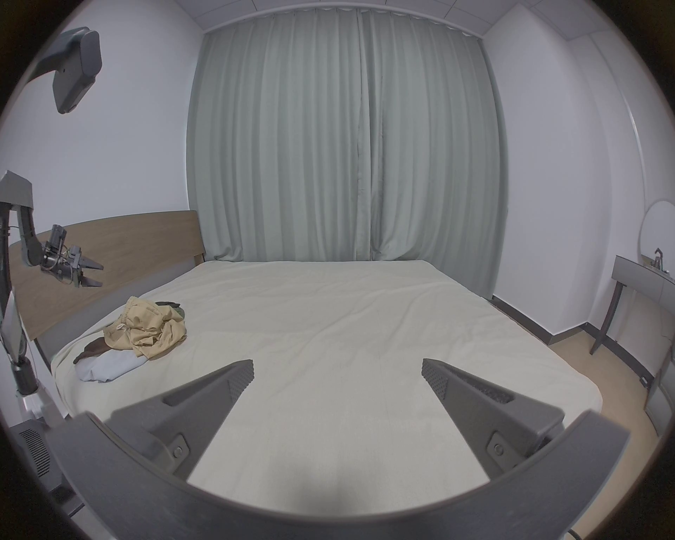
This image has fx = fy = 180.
**quick check: the spot at pixel 443,305 or the spot at pixel 351,410 closer to cam?**
spot at pixel 351,410

**How far into the scene is the spot at pixel 361,123, counting from the camera in millimetres?**
1124

**Quick one: depth of the spot at pixel 394,245 in millimetres?**
1422

**Measure the spot at pixel 443,305 to the spot at pixel 361,123, straight line. [millimetres]**
1340

**quick q: the spot at pixel 304,184 under 3000 millimeters from the cam?**
yep

**At what distance from the camera does the spot at pixel 346,244 appear in millimetres?**
1496

